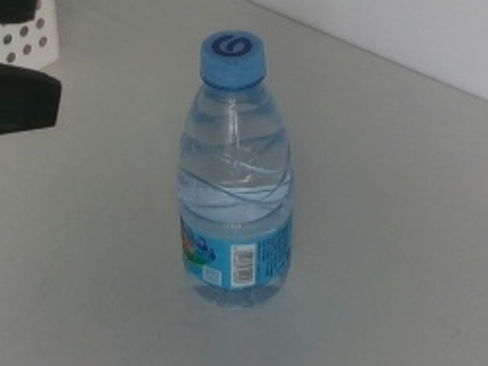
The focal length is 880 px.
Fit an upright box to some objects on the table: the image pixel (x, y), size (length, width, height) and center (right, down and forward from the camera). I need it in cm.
1. clear plastic water bottle: [234, 175]; [4.8, 4.7, 16.8]; [-0.4, 1.2, 47.2] cm

